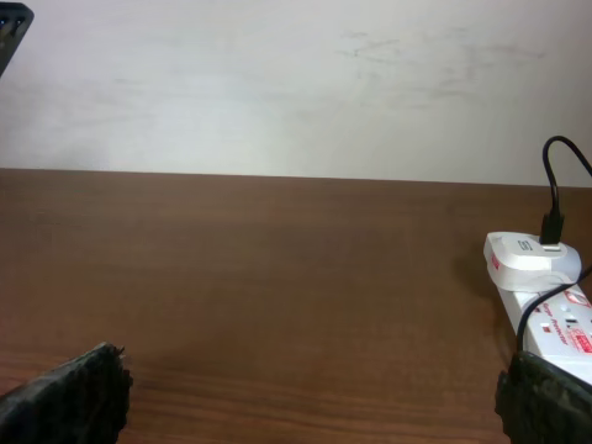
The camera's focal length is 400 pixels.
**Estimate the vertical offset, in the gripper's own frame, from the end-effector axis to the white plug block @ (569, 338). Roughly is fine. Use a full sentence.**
The gripper's vertical error to the white plug block @ (569, 338), expressed in its own frame, is 0.13 m down.

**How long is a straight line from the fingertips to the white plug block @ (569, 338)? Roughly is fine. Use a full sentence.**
Measured at the fingertips, my distance to the white plug block @ (569, 338) is 0.28 m.

